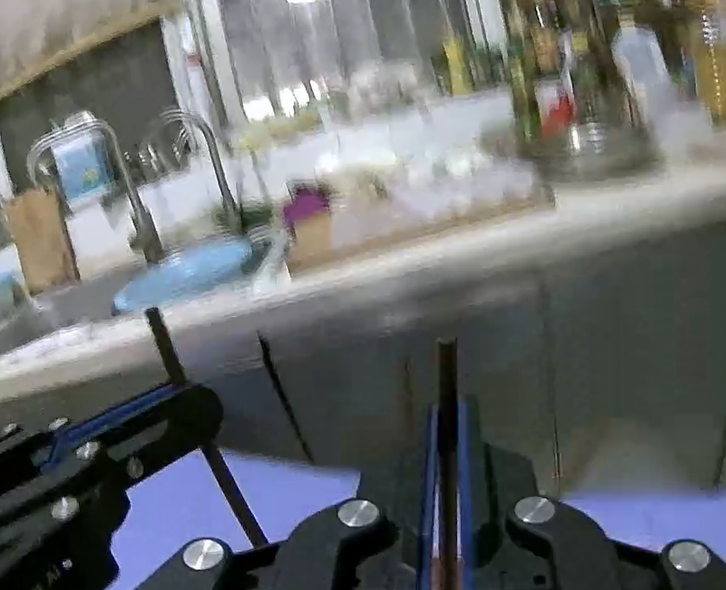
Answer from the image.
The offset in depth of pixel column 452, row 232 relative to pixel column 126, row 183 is -29.2 centimeters.
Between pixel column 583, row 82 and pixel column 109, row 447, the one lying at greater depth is pixel column 583, row 82.
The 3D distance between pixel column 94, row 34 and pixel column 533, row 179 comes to 112.2 centimeters.
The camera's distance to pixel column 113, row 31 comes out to 101.0 centimeters.
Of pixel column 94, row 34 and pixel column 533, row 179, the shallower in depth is pixel column 533, row 179.
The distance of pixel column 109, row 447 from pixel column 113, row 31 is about 126.8 centimeters.
